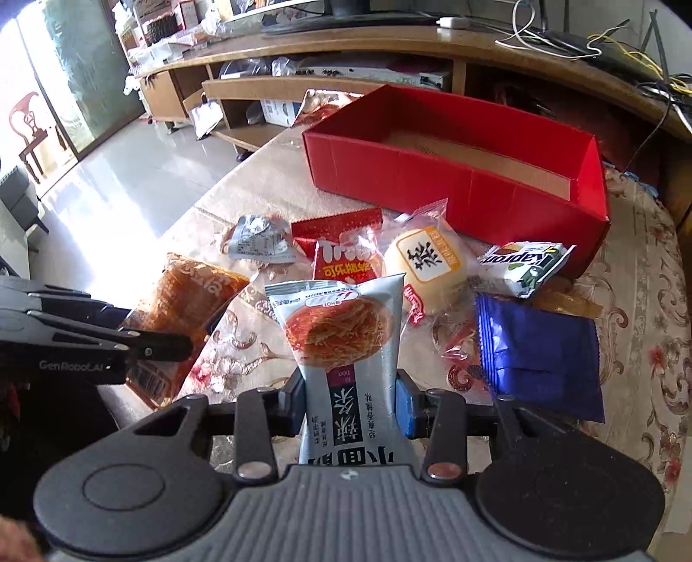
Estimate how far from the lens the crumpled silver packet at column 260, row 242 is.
27 centimetres
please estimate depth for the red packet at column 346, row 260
25 centimetres
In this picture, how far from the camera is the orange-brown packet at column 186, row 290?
20 centimetres
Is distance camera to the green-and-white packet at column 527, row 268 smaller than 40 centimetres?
yes
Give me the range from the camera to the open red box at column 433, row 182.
25 centimetres
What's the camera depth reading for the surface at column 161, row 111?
114 centimetres
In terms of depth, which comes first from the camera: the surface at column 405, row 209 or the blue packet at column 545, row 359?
the blue packet at column 545, row 359
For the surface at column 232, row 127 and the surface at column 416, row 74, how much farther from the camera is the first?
42 centimetres
